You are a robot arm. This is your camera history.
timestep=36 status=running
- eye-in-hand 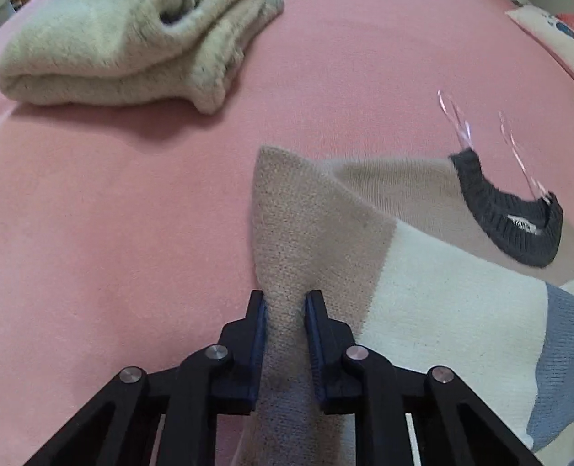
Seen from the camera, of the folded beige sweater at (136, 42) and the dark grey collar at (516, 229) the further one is the dark grey collar.
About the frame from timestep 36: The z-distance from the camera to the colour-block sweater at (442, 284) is 13.9 centimetres.
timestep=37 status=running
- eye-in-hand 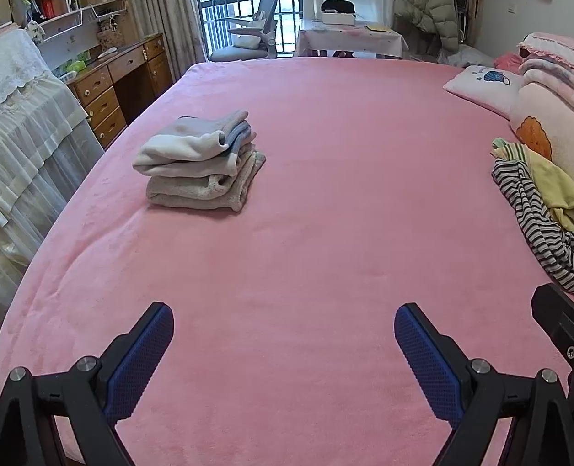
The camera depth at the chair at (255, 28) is 150.3 centimetres.
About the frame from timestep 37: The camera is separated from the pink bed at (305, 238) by 51.5 centimetres.
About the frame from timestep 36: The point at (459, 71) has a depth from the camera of 24.7 centimetres.
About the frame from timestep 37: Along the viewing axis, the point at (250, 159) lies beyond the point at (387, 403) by 31.8 centimetres.
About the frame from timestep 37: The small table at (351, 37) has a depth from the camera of 140.7 centimetres.
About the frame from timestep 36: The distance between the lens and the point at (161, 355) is 11.2 centimetres.
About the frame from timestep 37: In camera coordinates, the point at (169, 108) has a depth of 92.2 centimetres.
